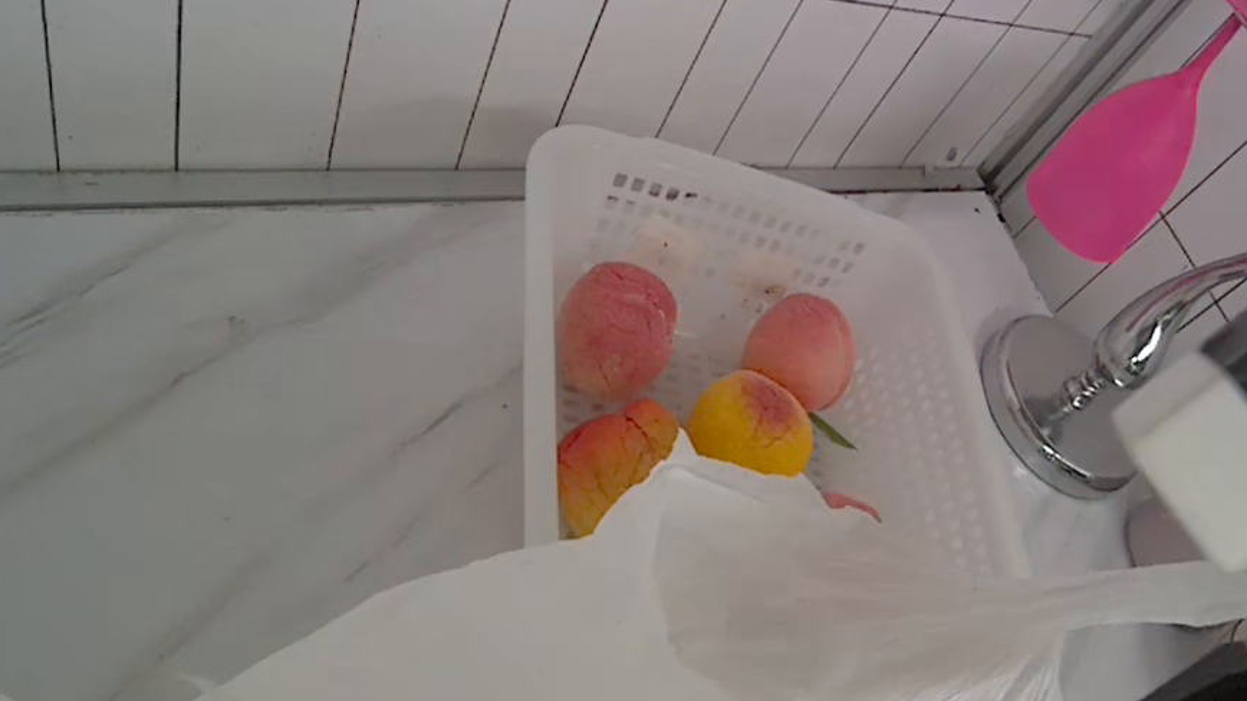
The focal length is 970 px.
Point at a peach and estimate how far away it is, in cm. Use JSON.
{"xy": [805, 349], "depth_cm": 56.1}
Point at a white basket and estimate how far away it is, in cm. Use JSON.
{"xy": [729, 230], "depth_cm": 55.7}
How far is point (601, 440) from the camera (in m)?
0.463
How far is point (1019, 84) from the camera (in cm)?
80.7
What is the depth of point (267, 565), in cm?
42.2
